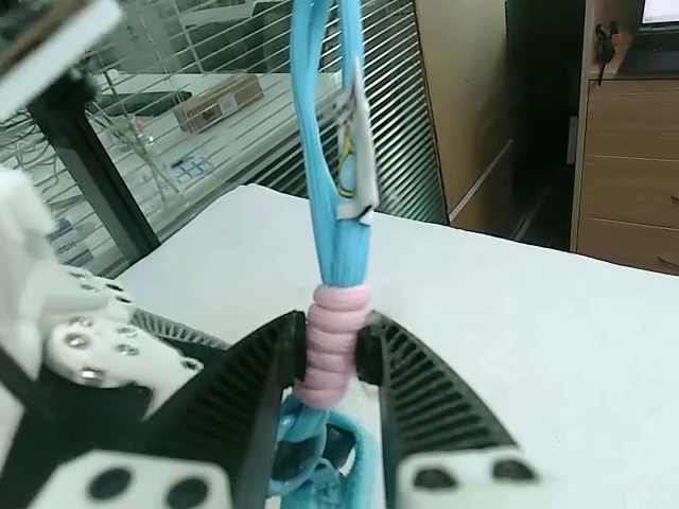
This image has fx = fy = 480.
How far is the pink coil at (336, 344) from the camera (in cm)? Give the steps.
True size: about 1.3 cm
Opposite edges: (306, 337), (355, 349)
Size in the image = sqrt((355 - 306)^2 + (349 - 337)^2) = 50 px
Depth = focal length * true size / size in the image = 480 * 1.3 / 50 = 12.5 cm
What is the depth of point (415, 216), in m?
1.253
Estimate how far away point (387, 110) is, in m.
1.094
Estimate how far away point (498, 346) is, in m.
0.424
